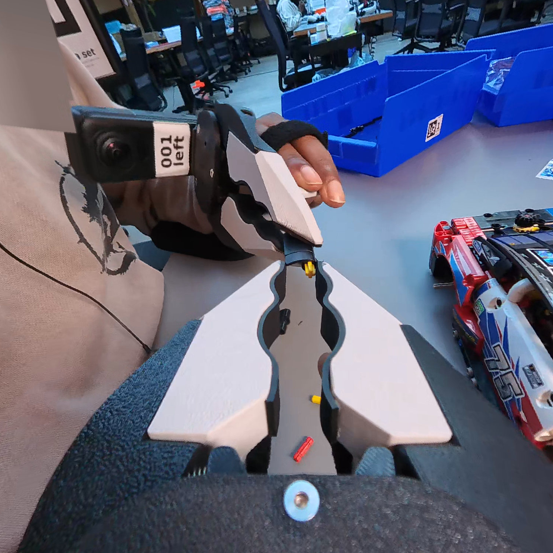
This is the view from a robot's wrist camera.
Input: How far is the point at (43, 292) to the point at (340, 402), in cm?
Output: 23.5cm
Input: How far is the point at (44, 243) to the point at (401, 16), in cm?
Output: 594.2cm
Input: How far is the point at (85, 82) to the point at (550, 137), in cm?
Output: 60.8cm
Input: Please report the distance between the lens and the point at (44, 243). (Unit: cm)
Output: 23.6cm
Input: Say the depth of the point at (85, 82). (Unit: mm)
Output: 328mm
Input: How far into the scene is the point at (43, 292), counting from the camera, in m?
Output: 0.223m
